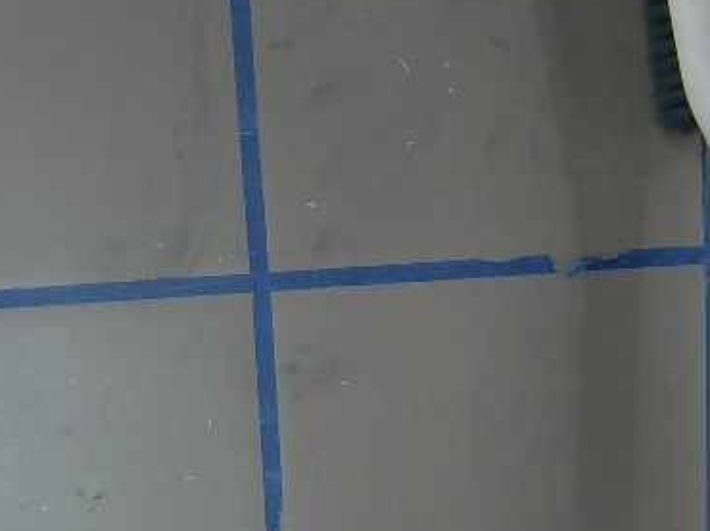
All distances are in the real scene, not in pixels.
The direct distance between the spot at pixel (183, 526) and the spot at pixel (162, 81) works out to 0.234 m.
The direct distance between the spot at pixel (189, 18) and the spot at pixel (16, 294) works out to 0.167 m.
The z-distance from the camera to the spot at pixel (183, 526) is 0.470 m.
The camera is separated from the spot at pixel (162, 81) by 0.448 m.
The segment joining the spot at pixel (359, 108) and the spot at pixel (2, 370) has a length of 0.230 m.
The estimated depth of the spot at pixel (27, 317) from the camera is 0.455 m.
